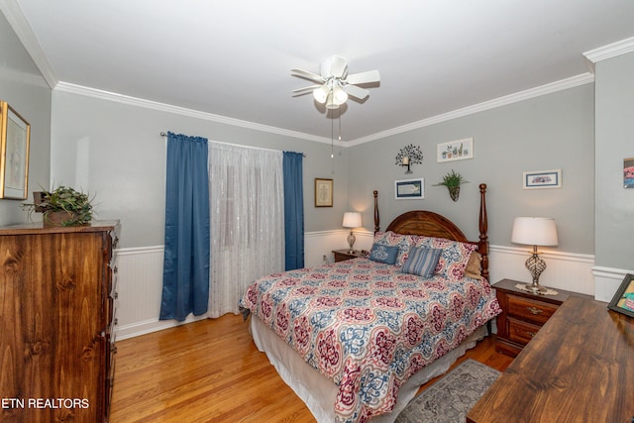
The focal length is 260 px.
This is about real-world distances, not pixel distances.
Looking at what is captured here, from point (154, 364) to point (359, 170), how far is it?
3.79 metres

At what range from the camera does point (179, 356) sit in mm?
2537

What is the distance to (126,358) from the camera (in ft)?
8.17

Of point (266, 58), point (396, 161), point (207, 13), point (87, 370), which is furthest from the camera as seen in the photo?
point (396, 161)

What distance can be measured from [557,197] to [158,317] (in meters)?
4.52

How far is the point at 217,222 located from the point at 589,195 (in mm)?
3970

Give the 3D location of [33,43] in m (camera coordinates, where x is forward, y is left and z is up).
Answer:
(1.86, 2.04, 1.21)

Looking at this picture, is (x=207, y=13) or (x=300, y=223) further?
(x=300, y=223)

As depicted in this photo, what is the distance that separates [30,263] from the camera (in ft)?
4.07

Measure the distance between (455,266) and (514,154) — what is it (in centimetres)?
141

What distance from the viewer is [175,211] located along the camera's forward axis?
3105mm

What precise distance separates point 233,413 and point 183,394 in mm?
479

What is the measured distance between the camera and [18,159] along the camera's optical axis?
1687 mm

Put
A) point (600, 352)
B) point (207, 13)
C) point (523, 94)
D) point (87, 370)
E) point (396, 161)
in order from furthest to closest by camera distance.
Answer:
1. point (396, 161)
2. point (523, 94)
3. point (207, 13)
4. point (87, 370)
5. point (600, 352)

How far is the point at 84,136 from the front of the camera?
2.66 meters

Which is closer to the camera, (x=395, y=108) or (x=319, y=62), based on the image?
(x=319, y=62)

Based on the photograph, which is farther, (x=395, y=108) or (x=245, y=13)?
(x=395, y=108)

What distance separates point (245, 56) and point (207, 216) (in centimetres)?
197

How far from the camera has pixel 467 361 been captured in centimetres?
242

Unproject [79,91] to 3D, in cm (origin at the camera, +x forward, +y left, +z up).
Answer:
(261, 239, 121)

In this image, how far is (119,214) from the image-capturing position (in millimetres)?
2824

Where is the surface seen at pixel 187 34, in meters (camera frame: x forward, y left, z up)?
(1.79, 0.89, 1.23)

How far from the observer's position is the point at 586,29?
176cm
